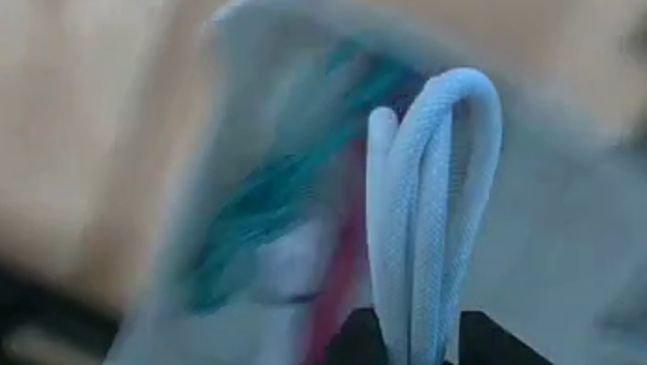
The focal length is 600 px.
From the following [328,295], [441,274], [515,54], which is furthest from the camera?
[328,295]

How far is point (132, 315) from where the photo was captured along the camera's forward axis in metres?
0.306

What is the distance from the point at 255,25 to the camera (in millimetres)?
252

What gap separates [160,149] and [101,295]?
0.296 feet

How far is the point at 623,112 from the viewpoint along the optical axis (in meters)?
0.238

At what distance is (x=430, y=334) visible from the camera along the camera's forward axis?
0.312 feet

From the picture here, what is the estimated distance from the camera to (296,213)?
0.872 ft

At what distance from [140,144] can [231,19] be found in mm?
72

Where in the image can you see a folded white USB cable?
(430, 203)

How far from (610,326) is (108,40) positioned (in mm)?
260

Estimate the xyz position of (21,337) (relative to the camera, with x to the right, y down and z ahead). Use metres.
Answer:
(-0.151, 0.078, 0.304)

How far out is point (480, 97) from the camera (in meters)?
0.098

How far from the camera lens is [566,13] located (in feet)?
0.752

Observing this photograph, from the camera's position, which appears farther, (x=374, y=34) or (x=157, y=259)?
(x=157, y=259)

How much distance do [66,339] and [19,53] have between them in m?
0.138

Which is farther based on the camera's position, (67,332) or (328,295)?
(67,332)

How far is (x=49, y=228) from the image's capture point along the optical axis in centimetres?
30.4

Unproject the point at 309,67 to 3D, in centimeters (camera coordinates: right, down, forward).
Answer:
(-0.5, -4.7, 25.3)
